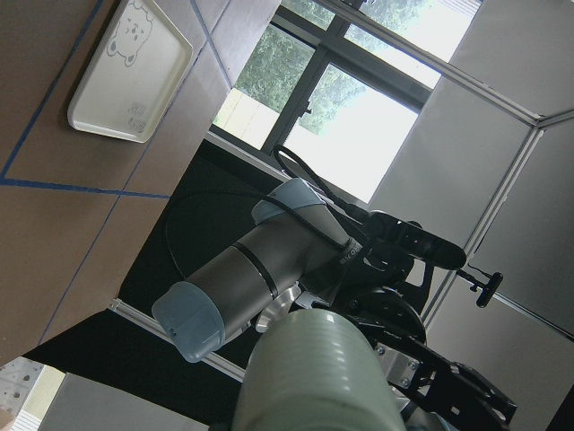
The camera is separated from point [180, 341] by 43.8cm.
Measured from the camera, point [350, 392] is 12.6cm away.
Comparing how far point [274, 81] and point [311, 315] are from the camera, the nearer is point [311, 315].
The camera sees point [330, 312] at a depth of 17.7cm.
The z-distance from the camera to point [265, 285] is 47.6cm.
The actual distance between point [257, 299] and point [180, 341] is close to 9.3cm.
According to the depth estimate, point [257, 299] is 47.1cm from the camera.
